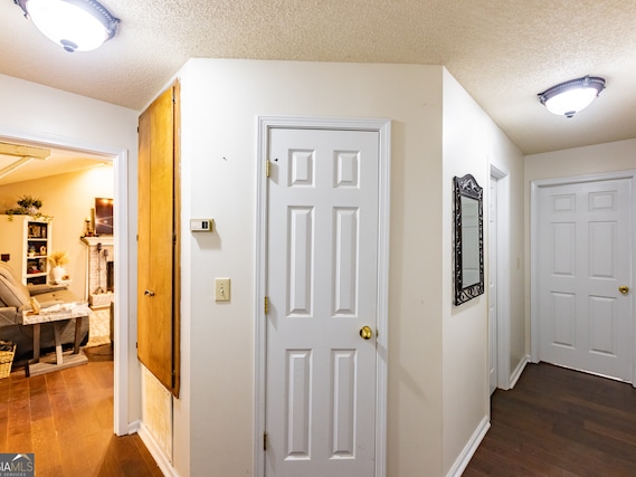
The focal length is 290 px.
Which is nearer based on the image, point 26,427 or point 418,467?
point 418,467

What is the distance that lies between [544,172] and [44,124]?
176 inches

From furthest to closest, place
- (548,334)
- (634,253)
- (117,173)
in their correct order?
(548,334) > (634,253) > (117,173)

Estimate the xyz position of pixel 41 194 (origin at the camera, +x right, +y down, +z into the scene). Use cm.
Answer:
(-516, -82, 552)

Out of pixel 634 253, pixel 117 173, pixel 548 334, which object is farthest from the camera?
pixel 548 334

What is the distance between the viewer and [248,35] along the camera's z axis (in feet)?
4.57

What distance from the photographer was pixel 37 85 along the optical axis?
6.08ft

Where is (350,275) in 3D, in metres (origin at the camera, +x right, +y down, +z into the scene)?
(0.18, 0.20, 1.58)

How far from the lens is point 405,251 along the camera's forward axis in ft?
5.26

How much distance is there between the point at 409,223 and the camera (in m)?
1.60

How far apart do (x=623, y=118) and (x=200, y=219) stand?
3257mm

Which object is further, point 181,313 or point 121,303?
point 121,303

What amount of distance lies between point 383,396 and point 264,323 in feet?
2.47

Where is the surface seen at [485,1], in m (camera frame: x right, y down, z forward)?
(0.68, -0.97, 1.18)

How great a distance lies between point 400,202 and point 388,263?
1.11ft

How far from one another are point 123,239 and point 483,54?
2552 millimetres

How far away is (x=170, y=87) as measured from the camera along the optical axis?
69.4 inches

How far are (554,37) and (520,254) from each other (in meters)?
2.41

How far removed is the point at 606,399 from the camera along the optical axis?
259 centimetres

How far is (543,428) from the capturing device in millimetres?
2211

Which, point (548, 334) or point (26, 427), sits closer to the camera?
point (26, 427)

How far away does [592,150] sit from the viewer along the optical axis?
296 cm

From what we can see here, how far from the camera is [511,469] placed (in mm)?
1818
